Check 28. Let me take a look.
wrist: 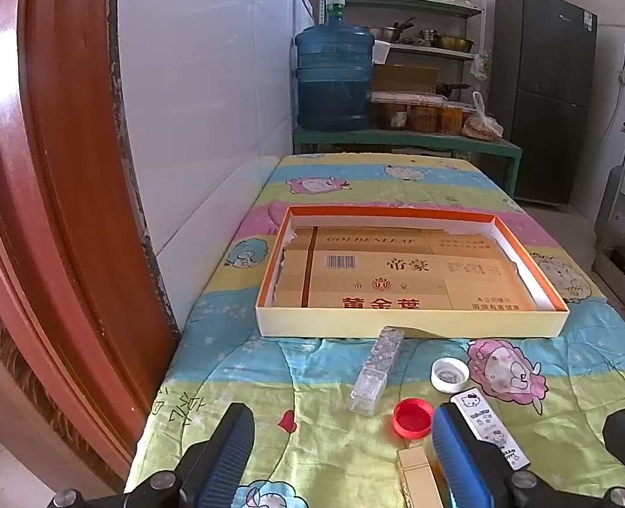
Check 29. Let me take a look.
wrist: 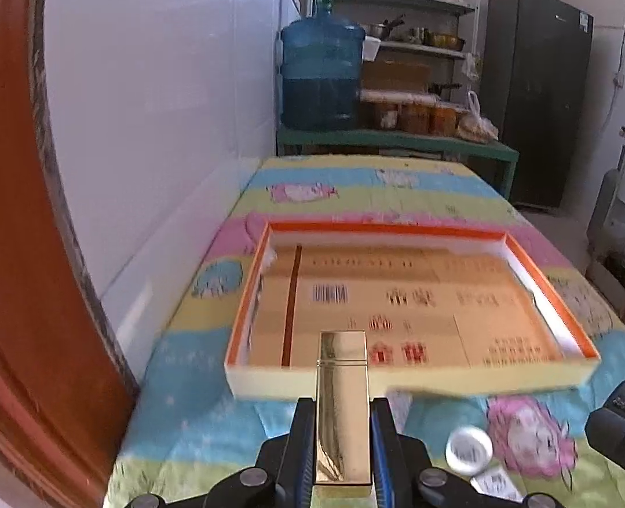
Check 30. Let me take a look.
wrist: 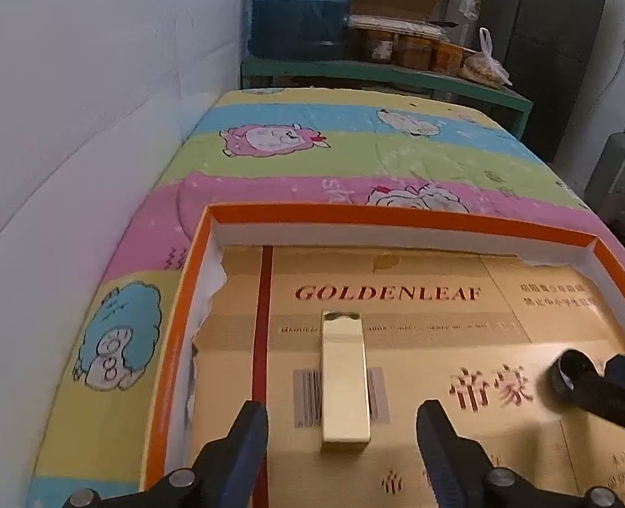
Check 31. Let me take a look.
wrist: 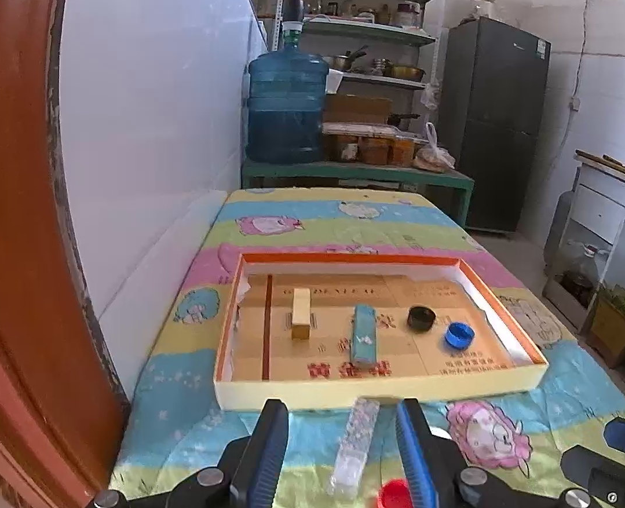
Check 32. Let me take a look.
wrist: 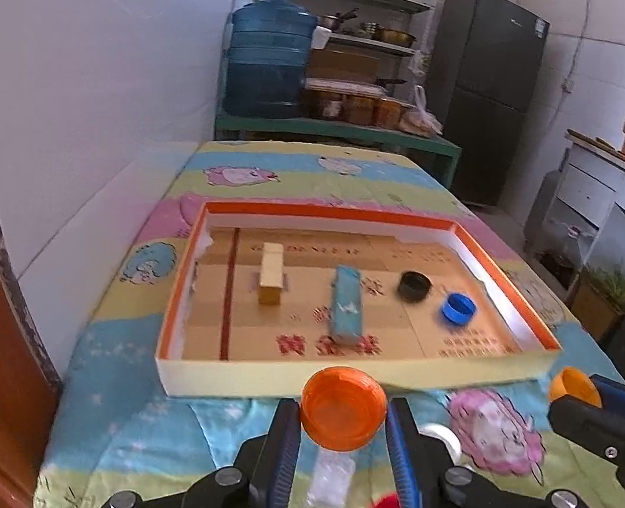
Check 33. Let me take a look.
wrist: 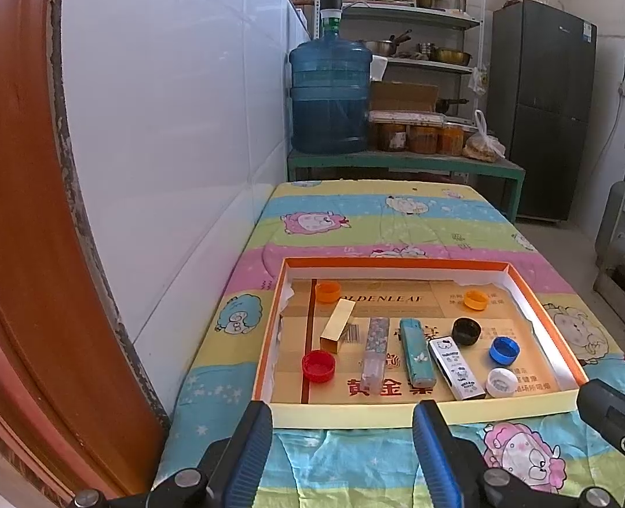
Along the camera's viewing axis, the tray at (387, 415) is 24.4 centimeters out.
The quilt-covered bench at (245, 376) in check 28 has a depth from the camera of 27.4 centimeters.
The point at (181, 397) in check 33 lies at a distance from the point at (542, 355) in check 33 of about 37.3 centimeters.
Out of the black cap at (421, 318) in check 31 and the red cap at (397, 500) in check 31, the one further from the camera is the black cap.
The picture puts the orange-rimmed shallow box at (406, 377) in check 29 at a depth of 22.2 centimeters.
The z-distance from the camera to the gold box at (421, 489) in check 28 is 17.8 centimeters.
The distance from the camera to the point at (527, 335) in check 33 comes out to 33.8 centimeters.
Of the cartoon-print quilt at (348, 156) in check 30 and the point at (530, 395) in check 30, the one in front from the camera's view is the point at (530, 395) in check 30.
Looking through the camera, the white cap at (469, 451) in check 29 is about 18.3 centimeters away.
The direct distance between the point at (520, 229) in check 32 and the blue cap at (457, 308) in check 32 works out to 217.0 centimeters.
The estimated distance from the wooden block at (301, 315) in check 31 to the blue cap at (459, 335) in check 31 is 17.3 centimeters.
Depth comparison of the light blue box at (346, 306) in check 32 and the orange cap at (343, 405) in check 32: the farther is the light blue box.
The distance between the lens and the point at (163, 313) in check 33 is 29.8 centimeters.
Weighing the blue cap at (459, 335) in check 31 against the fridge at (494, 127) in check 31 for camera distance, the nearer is the blue cap.
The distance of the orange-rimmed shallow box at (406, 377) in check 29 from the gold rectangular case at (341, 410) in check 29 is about 13.1 centimeters.
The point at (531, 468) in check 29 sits 17.2 centimeters from the camera.
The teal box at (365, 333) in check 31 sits 33.4 centimeters from the camera.
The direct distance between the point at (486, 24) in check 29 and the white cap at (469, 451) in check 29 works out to 246.6 centimeters.
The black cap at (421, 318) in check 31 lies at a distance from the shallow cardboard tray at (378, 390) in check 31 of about 12.8 centimeters.
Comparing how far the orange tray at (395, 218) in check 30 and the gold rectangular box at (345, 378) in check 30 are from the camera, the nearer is the gold rectangular box.
